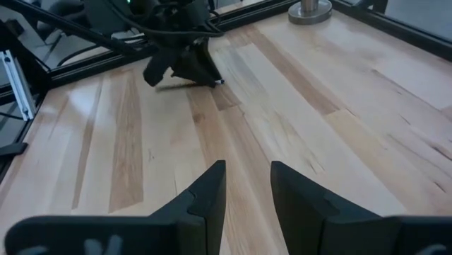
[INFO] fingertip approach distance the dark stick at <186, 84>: 34.6 cm
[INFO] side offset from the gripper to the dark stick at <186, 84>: left: 8.9 cm
